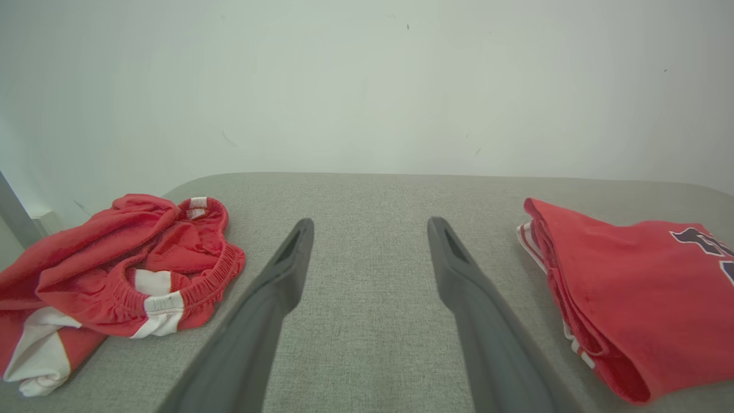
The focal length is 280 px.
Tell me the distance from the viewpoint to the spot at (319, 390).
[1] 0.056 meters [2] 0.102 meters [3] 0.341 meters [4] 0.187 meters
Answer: 4
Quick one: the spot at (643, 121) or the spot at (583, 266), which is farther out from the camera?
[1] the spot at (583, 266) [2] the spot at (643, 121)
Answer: 2
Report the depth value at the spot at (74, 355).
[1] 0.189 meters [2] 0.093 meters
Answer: 1
